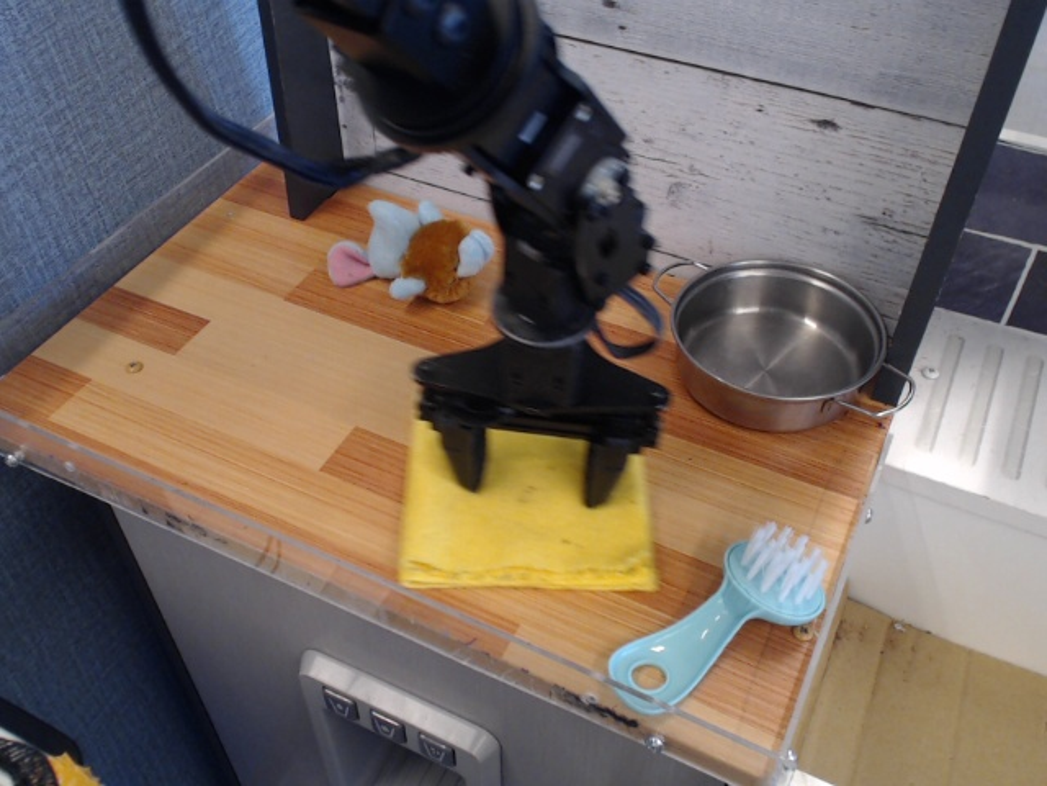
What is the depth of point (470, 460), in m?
0.421
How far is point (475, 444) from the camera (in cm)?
41.1
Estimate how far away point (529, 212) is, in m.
0.343
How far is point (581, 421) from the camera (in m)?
0.409
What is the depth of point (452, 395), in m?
0.406
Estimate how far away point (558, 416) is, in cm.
41.0
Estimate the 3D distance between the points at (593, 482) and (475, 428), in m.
0.057
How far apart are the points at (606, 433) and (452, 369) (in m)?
0.068
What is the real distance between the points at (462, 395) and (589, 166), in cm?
14.1
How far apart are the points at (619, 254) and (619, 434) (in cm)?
9.1
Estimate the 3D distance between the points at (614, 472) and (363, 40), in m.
0.243
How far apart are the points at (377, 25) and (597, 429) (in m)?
0.232
